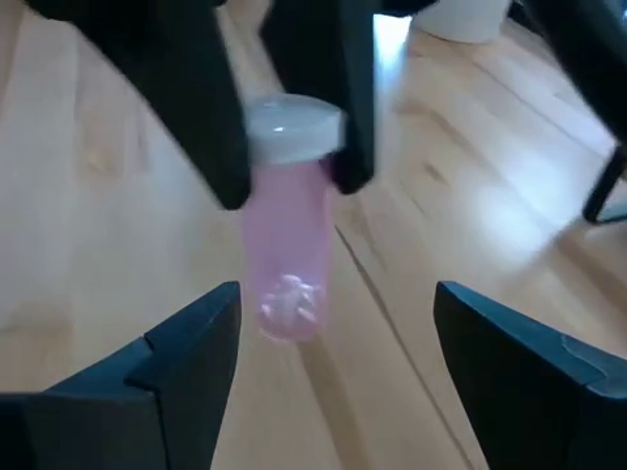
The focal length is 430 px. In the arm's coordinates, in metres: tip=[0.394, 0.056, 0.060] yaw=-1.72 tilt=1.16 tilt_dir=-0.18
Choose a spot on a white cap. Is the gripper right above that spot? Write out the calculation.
White cap: pixel (295, 131)
Spot straight below the gripper: (324, 421)
Gap right in the image: about -0.017 m
Gap up in the image: about 0.008 m
Image right, in the arm's axes = (cos(yaw), sin(yaw)) = (cos(-1.72), sin(-1.72)) = (-0.149, -0.989)
Image up, in the arm's axes = (-sin(yaw), cos(yaw)) = (0.989, -0.149)
Move = gap right * image right + gap up * image up = -0.017 * (-0.149, -0.989) + 0.008 * (0.989, -0.149) = (0.010, 0.016) m
Target = tip + move = (0.394, 0.056) + (0.010, 0.016) = (0.404, 0.072) m
Distance to move = sqrt(0.010^2 + 0.016^2) = 0.019 m
Lined up (within 0.02 m)? 0.019 < 0.02, so yes
